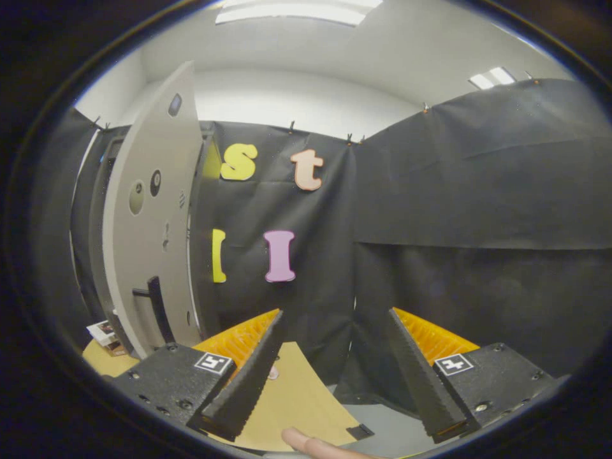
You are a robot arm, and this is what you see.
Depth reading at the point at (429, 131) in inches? 29.2 inches
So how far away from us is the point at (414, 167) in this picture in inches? 33.6 inches
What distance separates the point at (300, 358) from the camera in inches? 31.5 inches
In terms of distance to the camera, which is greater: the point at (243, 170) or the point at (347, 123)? The point at (347, 123)
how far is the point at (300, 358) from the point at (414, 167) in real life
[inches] 46.0 inches
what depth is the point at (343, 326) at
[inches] 49.3 inches
